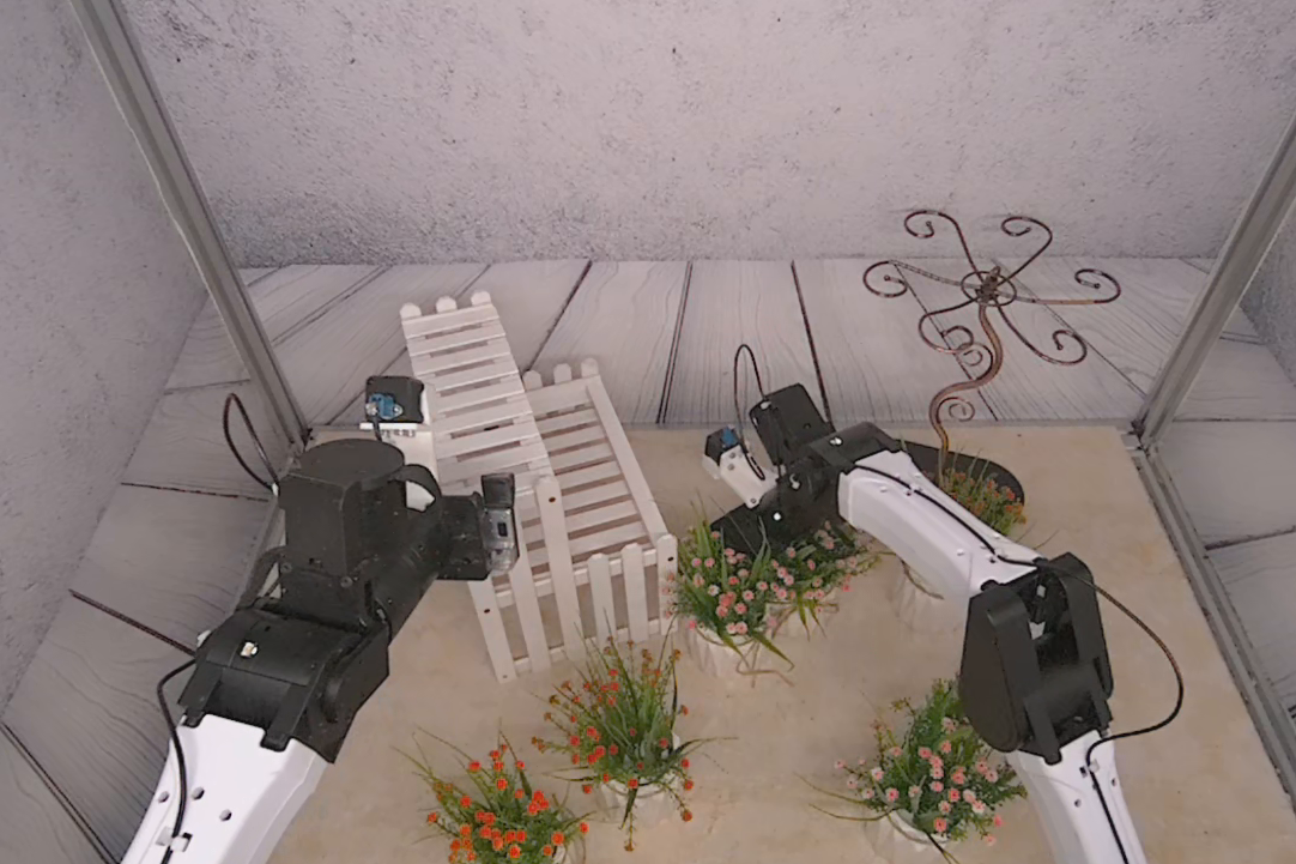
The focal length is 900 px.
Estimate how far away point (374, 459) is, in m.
0.52
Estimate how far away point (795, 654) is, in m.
1.01
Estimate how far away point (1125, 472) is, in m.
1.19
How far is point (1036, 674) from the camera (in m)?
0.62
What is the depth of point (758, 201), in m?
1.02
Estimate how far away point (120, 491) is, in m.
0.88
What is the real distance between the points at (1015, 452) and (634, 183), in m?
0.61
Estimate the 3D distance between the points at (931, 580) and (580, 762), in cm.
32.8
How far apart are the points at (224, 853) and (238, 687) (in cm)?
8.2
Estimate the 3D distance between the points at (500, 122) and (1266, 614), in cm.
103.5
